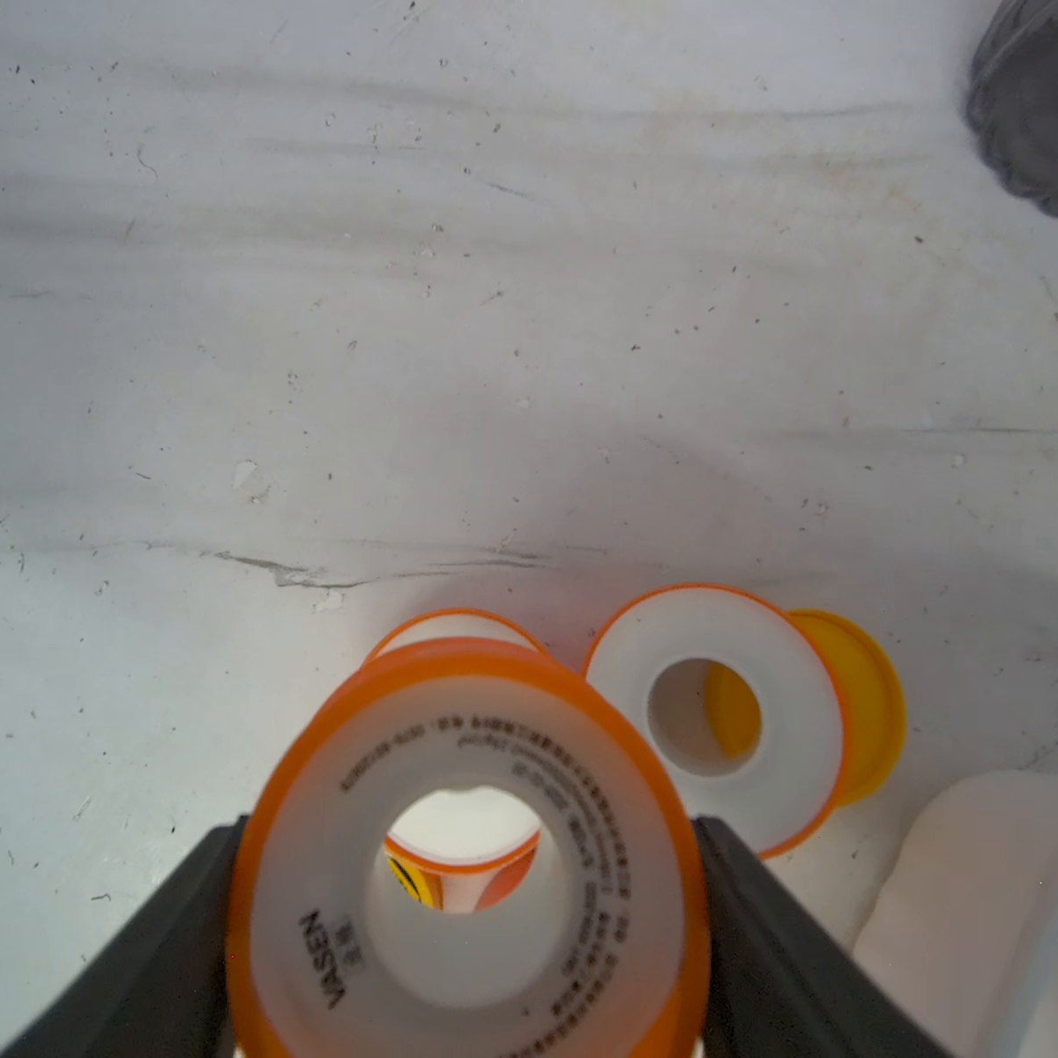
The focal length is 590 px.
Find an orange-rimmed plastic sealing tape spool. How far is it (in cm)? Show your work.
Position in the image: (573, 972)
Opposite edges: (241, 847), (696, 847)
Size in pixels = 696 - 241 = 455 px
True size ≈ 6.6 cm
Distance from the camera = focal length * true size / size in pixels = 590 * 6.6 / 455 = 8.6 cm
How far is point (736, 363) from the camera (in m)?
0.225
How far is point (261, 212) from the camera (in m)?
0.239
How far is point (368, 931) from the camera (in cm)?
8.9
